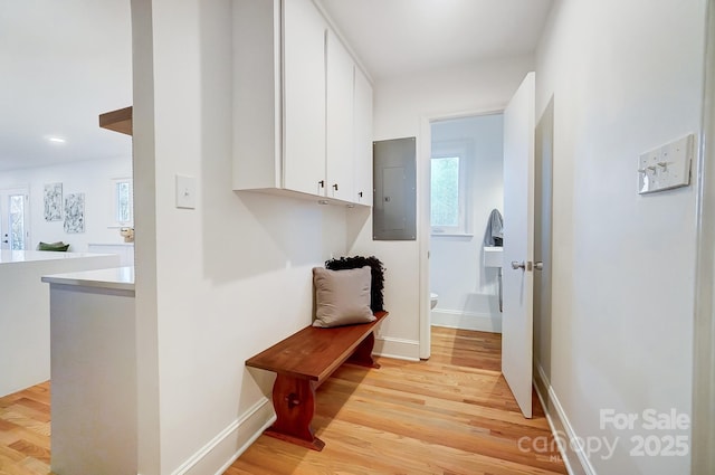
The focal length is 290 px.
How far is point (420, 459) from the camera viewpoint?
4.68ft

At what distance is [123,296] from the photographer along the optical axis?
3.90 feet

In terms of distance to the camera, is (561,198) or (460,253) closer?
(561,198)

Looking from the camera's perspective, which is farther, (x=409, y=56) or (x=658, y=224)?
(x=409, y=56)

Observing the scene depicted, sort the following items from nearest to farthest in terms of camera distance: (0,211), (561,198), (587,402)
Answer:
(587,402)
(561,198)
(0,211)

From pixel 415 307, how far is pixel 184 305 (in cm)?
185

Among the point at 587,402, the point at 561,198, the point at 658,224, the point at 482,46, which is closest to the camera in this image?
the point at 658,224

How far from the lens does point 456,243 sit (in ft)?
11.2

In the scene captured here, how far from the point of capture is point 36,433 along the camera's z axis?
170 cm

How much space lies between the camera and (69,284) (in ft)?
4.28

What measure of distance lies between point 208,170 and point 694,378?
66.0 inches

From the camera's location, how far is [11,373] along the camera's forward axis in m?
2.15

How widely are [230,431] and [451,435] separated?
117cm

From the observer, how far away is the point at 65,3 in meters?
1.67

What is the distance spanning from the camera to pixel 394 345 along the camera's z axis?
2.59 metres

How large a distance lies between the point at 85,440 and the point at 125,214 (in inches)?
194

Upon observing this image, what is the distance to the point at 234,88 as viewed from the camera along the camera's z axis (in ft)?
4.62

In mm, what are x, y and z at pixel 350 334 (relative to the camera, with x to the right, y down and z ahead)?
(-50, 665, 1965)

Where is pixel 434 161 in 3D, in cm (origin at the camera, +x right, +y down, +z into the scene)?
(94, -93, 351)

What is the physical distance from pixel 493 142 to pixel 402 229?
166 cm

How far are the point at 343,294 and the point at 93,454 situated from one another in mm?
1492

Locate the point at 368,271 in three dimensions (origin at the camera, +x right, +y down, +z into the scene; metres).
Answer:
(0.09, 0.27, 2.35)

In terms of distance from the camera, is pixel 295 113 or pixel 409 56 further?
pixel 409 56
